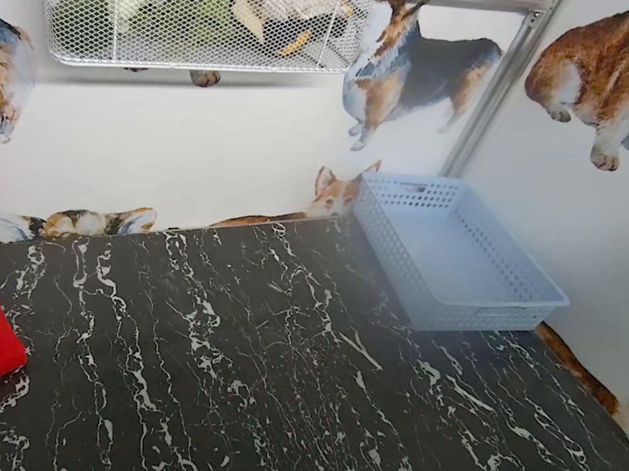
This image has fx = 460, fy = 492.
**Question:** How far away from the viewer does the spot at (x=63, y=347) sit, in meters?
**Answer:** Looks like 0.571 meters.

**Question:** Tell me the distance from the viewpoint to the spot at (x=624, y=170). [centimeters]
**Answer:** It's about 86.5 centimeters away.

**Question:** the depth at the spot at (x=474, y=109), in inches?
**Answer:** The depth is 40.8 inches.

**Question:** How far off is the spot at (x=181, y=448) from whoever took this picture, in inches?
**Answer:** Depth: 21.0 inches.

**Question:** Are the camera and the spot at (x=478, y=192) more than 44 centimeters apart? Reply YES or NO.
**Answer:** YES

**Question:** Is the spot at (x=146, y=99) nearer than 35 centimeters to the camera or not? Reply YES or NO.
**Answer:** NO

